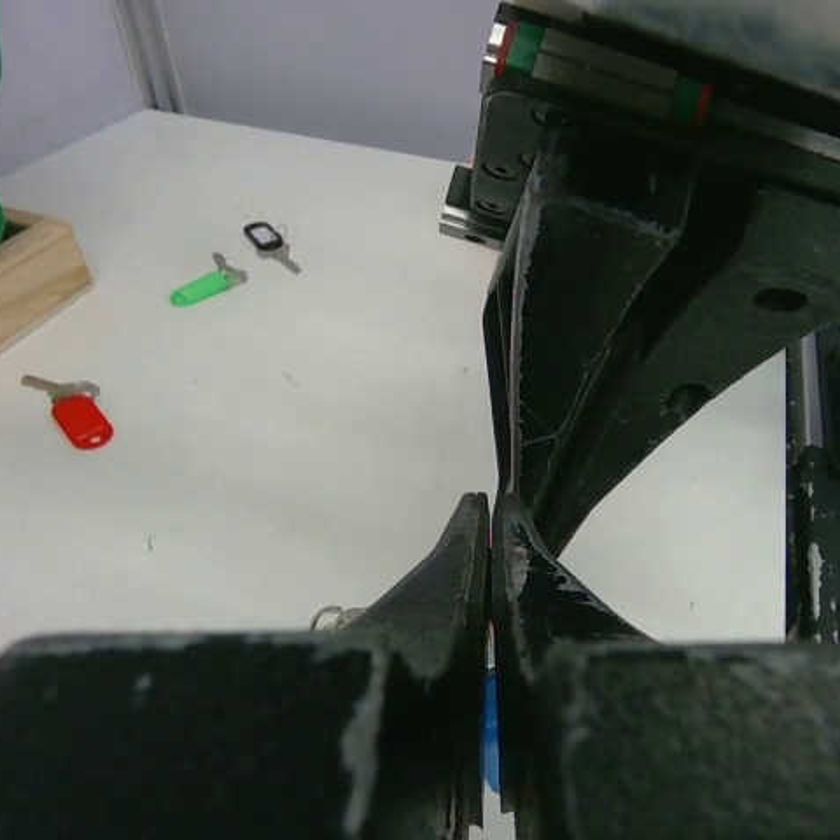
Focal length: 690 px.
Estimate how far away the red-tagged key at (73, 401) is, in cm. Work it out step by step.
Actual span: about 3.0 cm
Endpoints: (55, 417), (94, 385)
Span in the image = sqrt((94 - 55)^2 + (417 - 385)^2) = 50 px
Distance from the camera = focal length * actual span / span in the image = 690 * 3.0 / 50 = 41.4 cm
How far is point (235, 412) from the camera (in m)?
0.41
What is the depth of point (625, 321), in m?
0.12
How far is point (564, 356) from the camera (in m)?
0.12
